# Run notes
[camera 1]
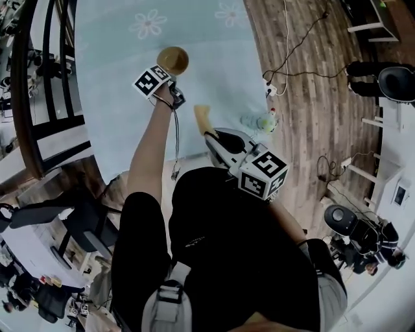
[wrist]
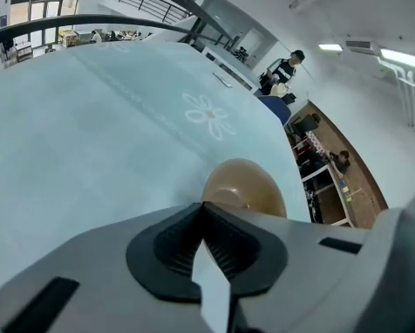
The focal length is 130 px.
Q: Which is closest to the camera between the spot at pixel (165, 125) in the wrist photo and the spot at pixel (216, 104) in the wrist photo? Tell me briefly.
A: It's the spot at pixel (165, 125) in the wrist photo.
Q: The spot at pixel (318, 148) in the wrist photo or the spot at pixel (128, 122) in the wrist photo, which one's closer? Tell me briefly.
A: The spot at pixel (128, 122) in the wrist photo is nearer the lens.
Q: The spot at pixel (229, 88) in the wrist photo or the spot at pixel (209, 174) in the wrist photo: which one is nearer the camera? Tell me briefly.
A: It's the spot at pixel (209, 174) in the wrist photo.
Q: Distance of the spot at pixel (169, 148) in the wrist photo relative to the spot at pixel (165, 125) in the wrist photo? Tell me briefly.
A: Around 4.4 cm, point to point.
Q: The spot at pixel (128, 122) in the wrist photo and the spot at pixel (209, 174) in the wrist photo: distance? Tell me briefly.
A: I get 14.7 cm.
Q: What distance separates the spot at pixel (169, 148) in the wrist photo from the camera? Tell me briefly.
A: About 18.7 cm.
